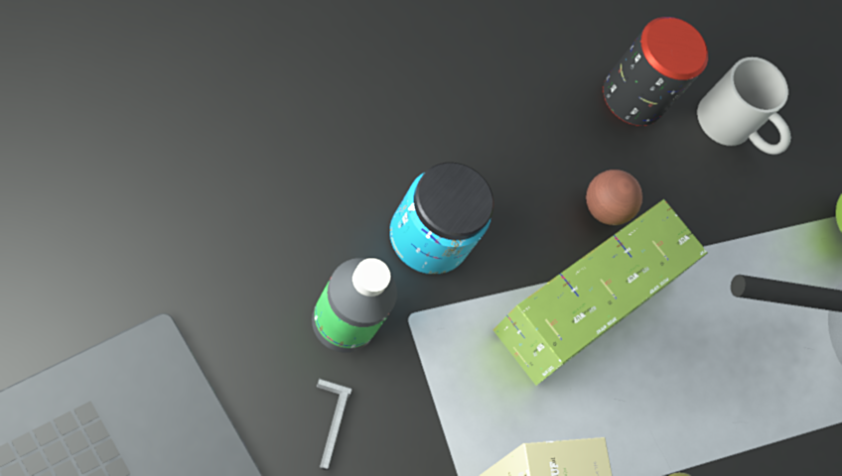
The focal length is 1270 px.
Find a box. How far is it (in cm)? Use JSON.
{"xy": [599, 292], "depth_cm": 120.4}
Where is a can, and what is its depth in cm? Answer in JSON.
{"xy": [655, 70], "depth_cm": 128.5}
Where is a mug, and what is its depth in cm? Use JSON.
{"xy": [739, 116], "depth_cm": 134.9}
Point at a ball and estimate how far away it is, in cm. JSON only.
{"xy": [614, 197], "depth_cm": 127.5}
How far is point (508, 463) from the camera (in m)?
1.023
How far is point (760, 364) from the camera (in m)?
1.304
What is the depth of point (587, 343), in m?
1.179
